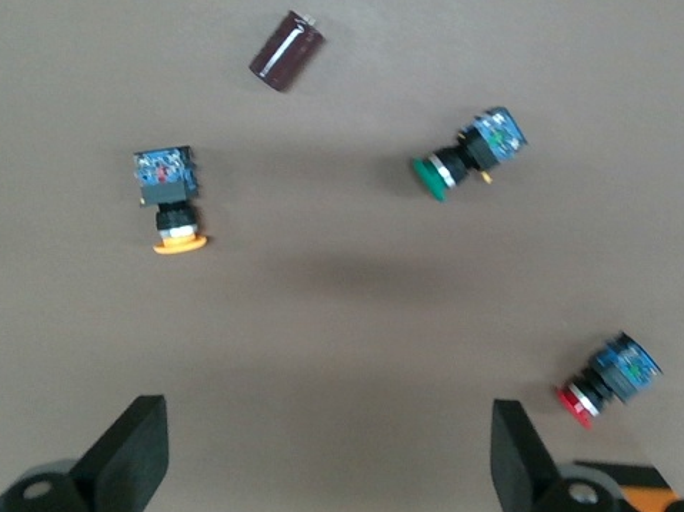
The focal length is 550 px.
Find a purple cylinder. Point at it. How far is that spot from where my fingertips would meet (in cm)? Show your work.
Where the fingertips would meet: at (334, 411), depth: about 16.4 cm
Purple cylinder: at (296, 40), depth: about 38.5 cm
Ahead = object depth - fingertip depth = 38.5 - 16.4 = 22.1 cm
Right of the fingertips: about -4.1 cm
Down from the fingertips: about -17.8 cm
Distance = sqrt(ahead^2 + right^2 + down^2) = sqrt(22.1^2 + (-4.1)^2 + (-17.8)^2) = 28.7 cm
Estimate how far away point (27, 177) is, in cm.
43.3
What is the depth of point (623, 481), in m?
0.475
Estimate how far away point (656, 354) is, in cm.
46.3
